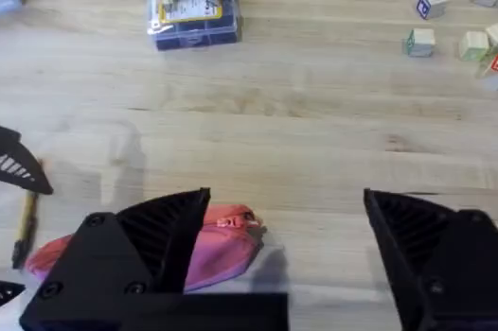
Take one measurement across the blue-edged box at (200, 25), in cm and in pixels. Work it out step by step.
Physical size ≈ 13.2 cm
Opposite edges: (149, 25), (237, 25)
Apparent size = 237 - 149 = 88 px
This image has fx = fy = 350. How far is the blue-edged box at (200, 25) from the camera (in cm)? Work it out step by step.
Distance = focal length × physical size / apparent size = 350 × 13.2 / 88 = 52.5 cm
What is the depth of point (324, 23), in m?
0.559
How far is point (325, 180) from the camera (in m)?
0.457
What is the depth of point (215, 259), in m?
0.365
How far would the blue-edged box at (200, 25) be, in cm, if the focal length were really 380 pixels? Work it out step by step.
Distance = focal length × physical size / apparent size = 380 × 13.2 / 88 = 57.0 cm
